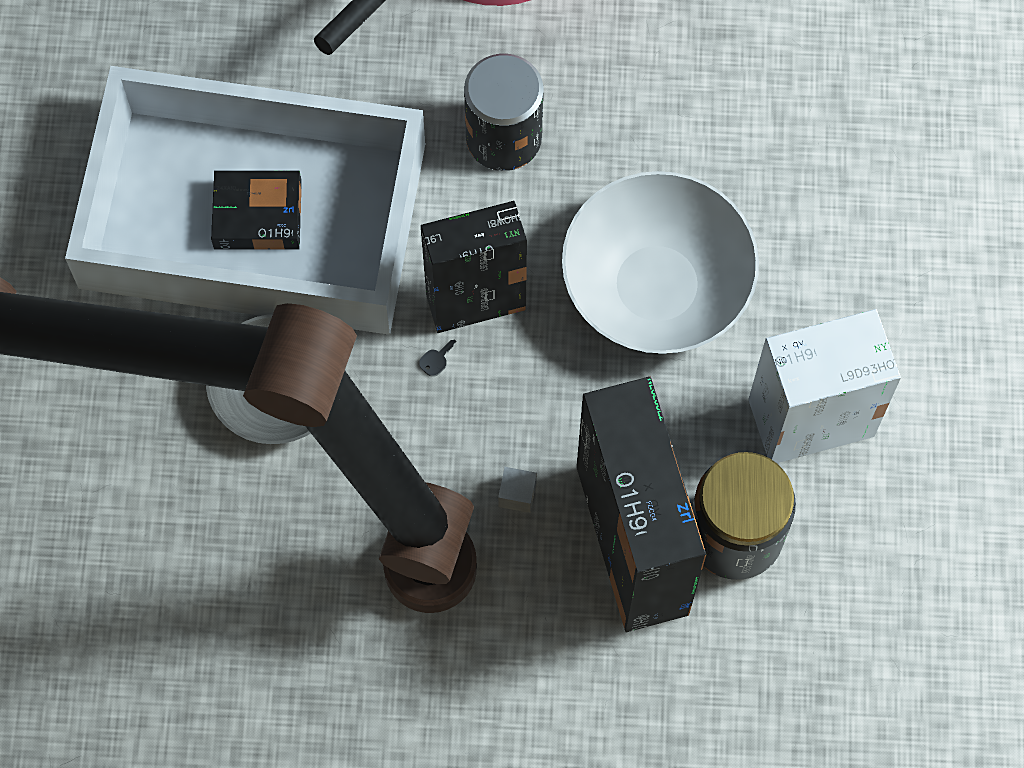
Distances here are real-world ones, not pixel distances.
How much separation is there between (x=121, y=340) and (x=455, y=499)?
14.66 inches

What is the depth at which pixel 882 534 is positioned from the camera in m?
2.235

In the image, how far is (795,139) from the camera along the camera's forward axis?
93.23 inches

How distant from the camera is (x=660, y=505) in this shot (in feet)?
6.652

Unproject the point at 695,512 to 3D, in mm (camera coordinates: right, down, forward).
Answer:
(161, 113, 2140)

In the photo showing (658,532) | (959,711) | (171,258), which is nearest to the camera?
(658,532)

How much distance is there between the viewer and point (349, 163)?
7.727 feet

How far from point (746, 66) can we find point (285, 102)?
45.7 centimetres

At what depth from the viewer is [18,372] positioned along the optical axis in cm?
228.6

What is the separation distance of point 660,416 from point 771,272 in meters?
0.323

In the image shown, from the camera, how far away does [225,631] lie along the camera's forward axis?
2203 mm

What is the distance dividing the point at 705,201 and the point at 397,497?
1.645 feet

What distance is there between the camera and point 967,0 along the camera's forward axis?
2419mm

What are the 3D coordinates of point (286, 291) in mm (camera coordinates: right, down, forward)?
(-207, -85, 2234)

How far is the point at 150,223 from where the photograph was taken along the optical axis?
2.334 meters

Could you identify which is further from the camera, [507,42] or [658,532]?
[507,42]

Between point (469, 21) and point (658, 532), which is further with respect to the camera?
point (469, 21)
